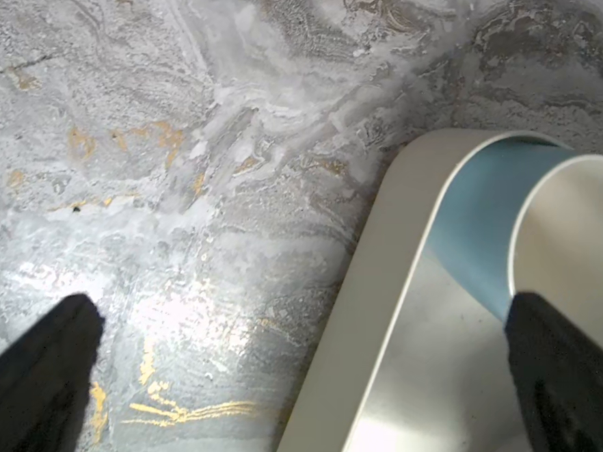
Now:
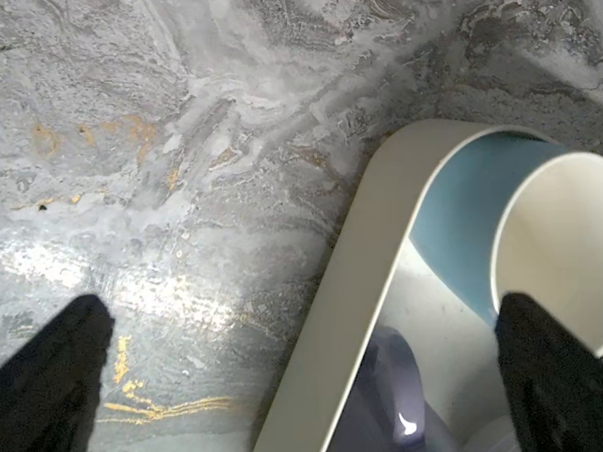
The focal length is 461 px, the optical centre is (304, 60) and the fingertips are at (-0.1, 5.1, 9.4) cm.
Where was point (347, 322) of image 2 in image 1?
[366, 327]
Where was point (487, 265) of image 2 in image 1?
[504, 271]
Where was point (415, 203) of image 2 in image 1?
[431, 208]
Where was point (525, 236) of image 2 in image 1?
[541, 242]
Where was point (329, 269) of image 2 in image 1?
[348, 275]
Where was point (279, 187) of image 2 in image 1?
[300, 194]
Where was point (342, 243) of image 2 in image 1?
[361, 250]
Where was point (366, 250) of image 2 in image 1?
[385, 254]
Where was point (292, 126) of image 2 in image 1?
[313, 135]
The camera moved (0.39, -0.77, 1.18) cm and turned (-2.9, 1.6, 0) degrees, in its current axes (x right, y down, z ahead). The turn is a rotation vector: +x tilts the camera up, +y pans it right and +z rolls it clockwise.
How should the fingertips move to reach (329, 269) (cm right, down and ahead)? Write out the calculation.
Match in image 1: (348, 275)
Lens distortion: small
Corrected for the turn = (348, 275) rotated by (2.9, -1.6, 0) degrees = (334, 247)
Disparity in y = 247 - 269 = -22 px
Pixels from centre = 247 - 60 = 187 px
Depth = (focal length * move down - pixels from centre * move ahead) / disparity = (461 * (-0.77) - 187 * 1.18) / (-22) = (-354.97 - 220.66) / (-22) = -575.63 / (-22) = 26.2 cm
Right of the camera ≈ 1.4 cm
Down from the camera ≈ 11.1 cm
Offset = (right, down, depth) - fingertips = (1.4, 11.1, 26.2) - (-0.1, 5.1, 9.4) = (1.5, 6.0, 16.8) cm
Would closing now pinch that exact spot? no
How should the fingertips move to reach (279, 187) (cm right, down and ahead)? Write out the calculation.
Match in image 1: (300, 194)
Lens distortion: small
Corrected for the turn = (300, 194) rotated by (2.9, -1.6, 0) degrees = (287, 169)
Disparity in y = 169 - 187 = -18 px
Pixels from centre = 169 - 60 = 109 px
Depth = (focal length * move down - pixels from centre * move ahead) / disparity = (461 * (-0.77) - 109 * 1.18) / (-18) = (-354.97 - 128.62) / (-18) = -483.59 / (-18) = 26.9 cm
Right of the camera ≈ -1.5 cm
Down from the camera ≈ 6.9 cm
Offset = (right, down, depth) - fingertips = (-1.5, 6.9, 26.9) - (-0.1, 5.1, 9.4) = (-1.4, 1.8, 17.5) cm
Would closing now pinch that exact spot? no
